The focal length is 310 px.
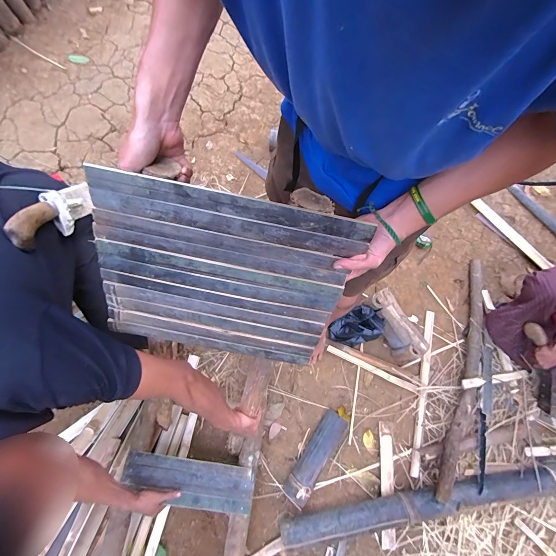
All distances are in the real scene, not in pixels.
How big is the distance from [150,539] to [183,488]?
0.774 ft

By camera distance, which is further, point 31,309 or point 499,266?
point 499,266

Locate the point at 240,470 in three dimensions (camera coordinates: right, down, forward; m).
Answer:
(-0.121, 0.626, 1.004)

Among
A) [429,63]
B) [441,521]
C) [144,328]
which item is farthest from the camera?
[441,521]

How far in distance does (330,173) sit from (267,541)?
117.8cm

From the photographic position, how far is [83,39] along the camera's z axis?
1.69 meters

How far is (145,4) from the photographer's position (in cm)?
179.9

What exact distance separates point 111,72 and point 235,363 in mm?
1646

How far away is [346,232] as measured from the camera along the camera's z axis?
44.6 cm

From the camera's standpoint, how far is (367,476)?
1135 millimetres

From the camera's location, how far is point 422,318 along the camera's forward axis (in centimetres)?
135.8

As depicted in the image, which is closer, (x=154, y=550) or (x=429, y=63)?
(x=429, y=63)

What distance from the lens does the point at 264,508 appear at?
108.1 cm

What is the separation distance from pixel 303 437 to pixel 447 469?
0.49 m

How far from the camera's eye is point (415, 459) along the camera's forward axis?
45.63 inches

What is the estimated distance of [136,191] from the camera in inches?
16.52

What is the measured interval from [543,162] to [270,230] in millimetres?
346

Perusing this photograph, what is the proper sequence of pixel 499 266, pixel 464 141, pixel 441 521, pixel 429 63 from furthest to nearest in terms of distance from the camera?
pixel 499 266 → pixel 441 521 → pixel 464 141 → pixel 429 63

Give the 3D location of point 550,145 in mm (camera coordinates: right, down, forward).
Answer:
(319, -155, 361)

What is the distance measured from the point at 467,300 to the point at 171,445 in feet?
4.47

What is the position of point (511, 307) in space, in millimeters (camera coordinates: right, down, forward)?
(845, 105, 1117)

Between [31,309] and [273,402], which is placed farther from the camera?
[273,402]

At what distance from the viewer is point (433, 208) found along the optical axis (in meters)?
0.44
